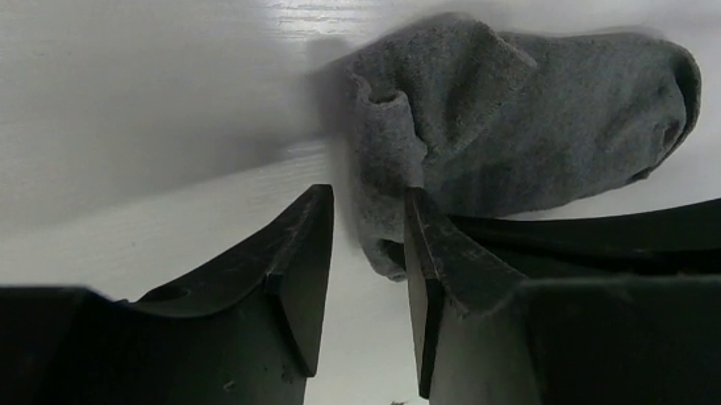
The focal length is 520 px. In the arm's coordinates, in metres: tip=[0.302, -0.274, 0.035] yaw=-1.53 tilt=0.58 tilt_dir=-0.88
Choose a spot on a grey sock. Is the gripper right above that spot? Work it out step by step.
Grey sock: at (509, 124)
Where the gripper would land: (333, 153)
Gap right in the image ~ 0.069 m
Gap up in the image ~ -0.005 m (measured parallel to the ground, though from here the point appears above the landing spot)
Image right, in the arm's axes = (cos(yaw), sin(yaw)) = (cos(-1.53), sin(-1.53)) = (0.041, -0.999)
Image up, in the arm's axes = (-sin(yaw), cos(yaw)) = (0.999, 0.041)
Move = gap right * image right + gap up * image up = 0.069 * (0.041, -0.999) + (-0.005) * (0.999, 0.041) = (-0.002, -0.069) m
Goal = tip + move = (0.302, -0.274) + (-0.002, -0.069) = (0.300, -0.343) m
Distance to move = sqrt((-0.002)**2 + (-0.069)**2) = 0.069 m
Lined up (within 0.02 m)? 0.069 >= 0.02, so no
